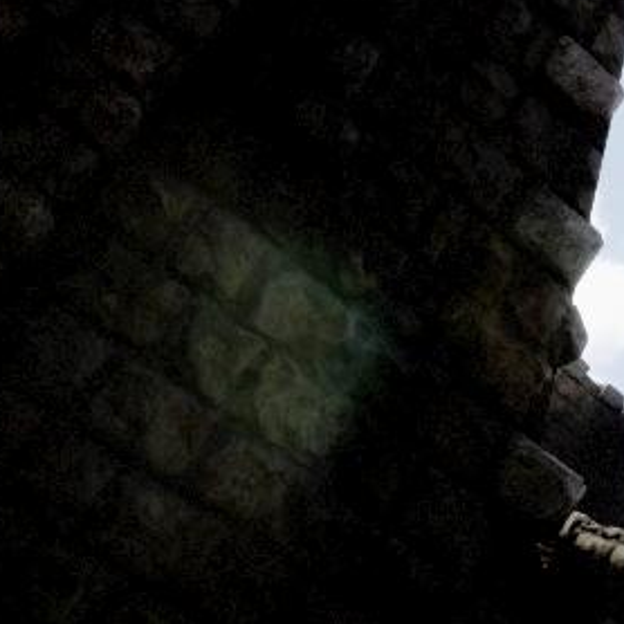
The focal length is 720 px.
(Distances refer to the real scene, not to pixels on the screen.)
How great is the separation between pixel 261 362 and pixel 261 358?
0.03 meters

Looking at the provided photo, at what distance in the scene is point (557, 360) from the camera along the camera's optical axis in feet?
14.7

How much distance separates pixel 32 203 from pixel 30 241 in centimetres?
18

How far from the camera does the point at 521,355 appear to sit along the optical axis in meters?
4.44

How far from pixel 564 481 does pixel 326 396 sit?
5.33 ft

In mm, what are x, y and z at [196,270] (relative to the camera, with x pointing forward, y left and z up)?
(4156, 620, 219)

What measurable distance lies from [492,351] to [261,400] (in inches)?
57.2

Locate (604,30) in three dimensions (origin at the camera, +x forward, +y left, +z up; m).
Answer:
(4.77, -2.03, 1.95)

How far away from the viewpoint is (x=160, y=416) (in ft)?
13.3

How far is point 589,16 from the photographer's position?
15.6ft

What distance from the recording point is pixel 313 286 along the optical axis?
4.26 meters

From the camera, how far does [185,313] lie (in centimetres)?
412

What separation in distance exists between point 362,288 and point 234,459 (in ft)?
3.99

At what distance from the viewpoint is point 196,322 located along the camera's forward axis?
413 centimetres

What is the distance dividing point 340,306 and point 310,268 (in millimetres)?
280

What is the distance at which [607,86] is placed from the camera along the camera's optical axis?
4652 mm

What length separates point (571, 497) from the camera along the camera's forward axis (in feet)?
14.3

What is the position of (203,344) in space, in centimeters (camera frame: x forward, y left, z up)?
(412, 58, -19)
